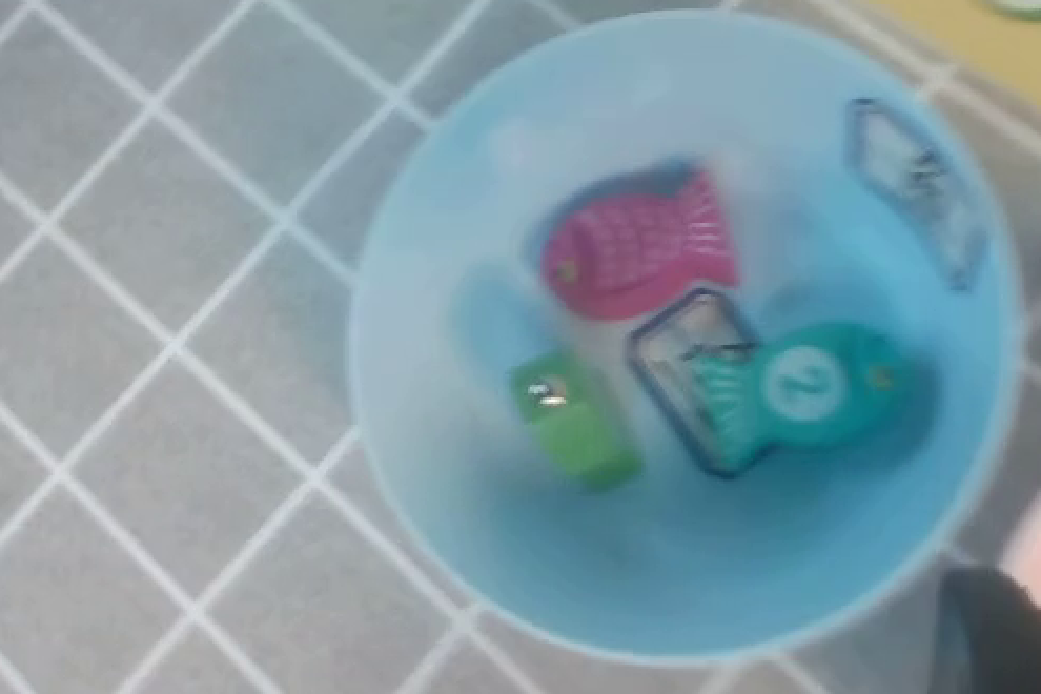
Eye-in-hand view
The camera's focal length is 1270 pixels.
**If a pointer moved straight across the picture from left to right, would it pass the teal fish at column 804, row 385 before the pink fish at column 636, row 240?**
no

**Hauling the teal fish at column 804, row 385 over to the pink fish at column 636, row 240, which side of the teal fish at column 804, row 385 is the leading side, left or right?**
left

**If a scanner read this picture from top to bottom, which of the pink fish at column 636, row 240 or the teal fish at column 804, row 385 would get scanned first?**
the pink fish

